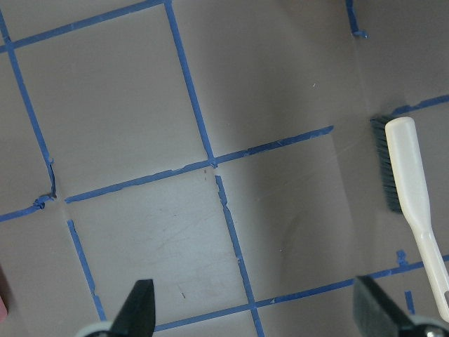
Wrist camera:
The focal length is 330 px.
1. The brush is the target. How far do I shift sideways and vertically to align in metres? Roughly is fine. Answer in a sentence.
Along its own axes, the gripper should go toward the brush by 0.21 meters to the right and 0.07 meters up.
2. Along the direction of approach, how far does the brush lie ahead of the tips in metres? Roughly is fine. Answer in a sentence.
For the fingertips to be even with the brush, the arm must advance 0.27 meters.
